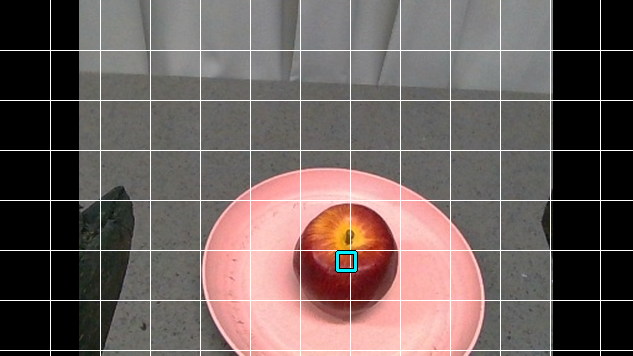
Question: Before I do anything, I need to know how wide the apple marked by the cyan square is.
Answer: 0.079 metres

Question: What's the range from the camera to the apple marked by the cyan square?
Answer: 0.352 metres

